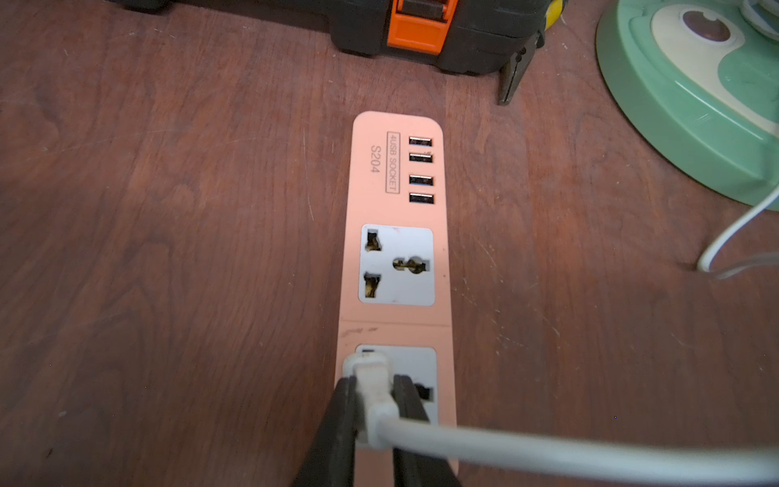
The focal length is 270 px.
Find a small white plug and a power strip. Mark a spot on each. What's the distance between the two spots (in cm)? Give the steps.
Small white plug: at (369, 366), depth ≈ 9.7 cm
Power strip: at (396, 298), depth ≈ 14.8 cm
Difference in the image plane ≈ 1.8 cm
Depth difference = 14.8 − 9.7 = 5.1 cm
Distance = √(difference in the image plane² + depth difference²) = √(1.8² + 5.1²) = 5.4 cm
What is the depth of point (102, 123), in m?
0.17
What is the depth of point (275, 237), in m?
0.16
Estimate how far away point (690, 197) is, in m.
0.20
